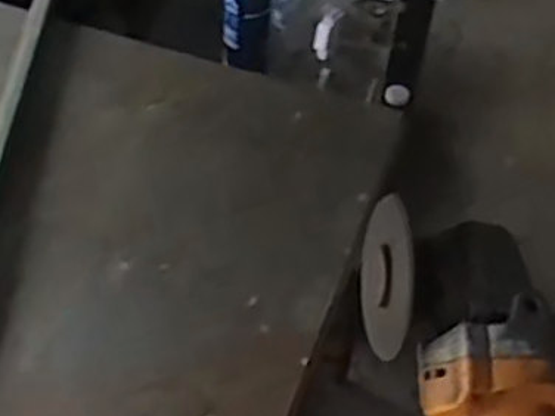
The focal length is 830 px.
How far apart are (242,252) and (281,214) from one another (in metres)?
0.064

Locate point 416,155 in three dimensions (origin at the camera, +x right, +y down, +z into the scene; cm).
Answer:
(33.0, -12.4, 198.6)

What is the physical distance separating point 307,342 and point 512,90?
168.5 cm

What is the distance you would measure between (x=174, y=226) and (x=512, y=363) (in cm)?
49.3

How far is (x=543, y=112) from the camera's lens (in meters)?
2.154

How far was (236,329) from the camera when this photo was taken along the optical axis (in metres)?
0.740

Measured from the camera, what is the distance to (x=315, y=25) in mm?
1038

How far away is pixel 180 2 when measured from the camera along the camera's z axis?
1.373m

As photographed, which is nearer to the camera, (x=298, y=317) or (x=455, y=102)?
(x=298, y=317)

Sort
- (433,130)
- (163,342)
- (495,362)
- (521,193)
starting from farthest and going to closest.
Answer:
(433,130)
(521,193)
(163,342)
(495,362)

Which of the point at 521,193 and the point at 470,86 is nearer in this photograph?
the point at 521,193

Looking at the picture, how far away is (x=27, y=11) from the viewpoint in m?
1.018

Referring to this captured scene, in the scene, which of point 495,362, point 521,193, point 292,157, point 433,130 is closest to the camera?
point 495,362

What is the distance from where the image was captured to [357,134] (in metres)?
0.908

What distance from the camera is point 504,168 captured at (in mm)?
1896

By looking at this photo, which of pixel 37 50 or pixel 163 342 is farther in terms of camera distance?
pixel 37 50

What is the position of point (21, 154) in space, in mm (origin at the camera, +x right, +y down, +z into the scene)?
(-268, -56, 859)

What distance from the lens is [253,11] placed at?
1146 mm

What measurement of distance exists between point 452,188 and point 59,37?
1144 mm

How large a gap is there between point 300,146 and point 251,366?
275 mm

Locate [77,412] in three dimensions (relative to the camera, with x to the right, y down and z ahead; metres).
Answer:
(-0.166, 0.170, 0.683)

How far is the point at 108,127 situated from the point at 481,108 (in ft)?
4.790

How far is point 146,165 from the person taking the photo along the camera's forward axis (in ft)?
2.810
